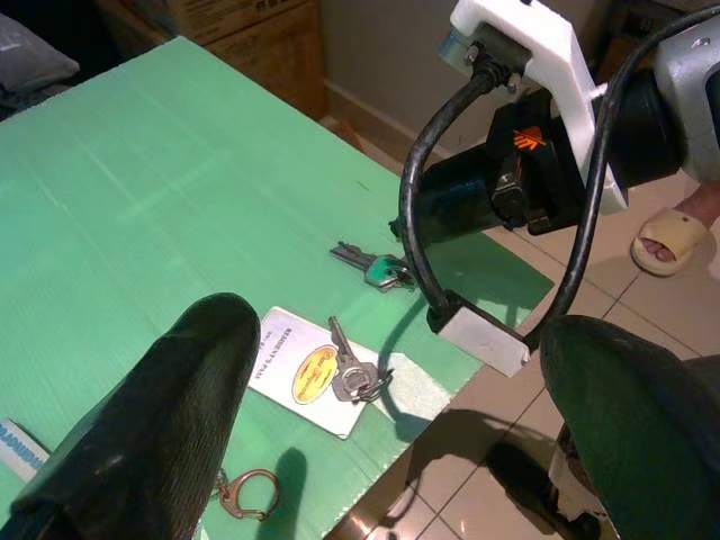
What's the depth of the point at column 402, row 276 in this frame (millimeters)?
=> 290 millimeters
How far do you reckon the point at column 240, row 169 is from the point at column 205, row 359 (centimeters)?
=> 31.1 centimeters
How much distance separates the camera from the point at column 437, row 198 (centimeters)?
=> 21.1 centimeters
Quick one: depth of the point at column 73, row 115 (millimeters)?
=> 411 millimeters
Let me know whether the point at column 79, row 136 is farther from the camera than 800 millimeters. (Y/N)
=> N
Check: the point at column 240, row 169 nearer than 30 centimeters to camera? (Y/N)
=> N
